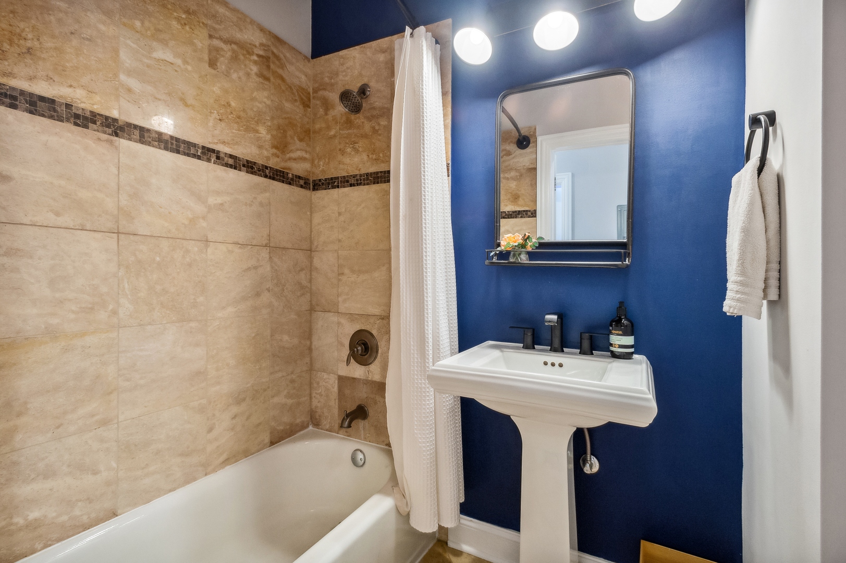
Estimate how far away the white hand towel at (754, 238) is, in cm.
100.5
